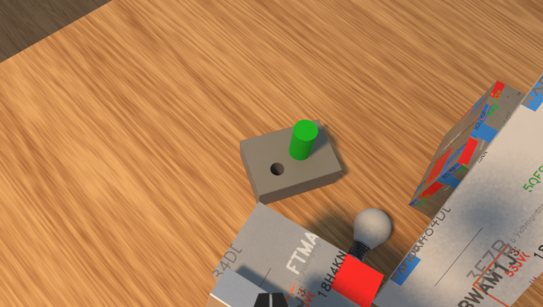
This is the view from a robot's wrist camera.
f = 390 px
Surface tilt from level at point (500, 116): 0 degrees
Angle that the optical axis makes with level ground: 64 degrees
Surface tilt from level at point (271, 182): 0 degrees
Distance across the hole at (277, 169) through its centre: 1.4 cm
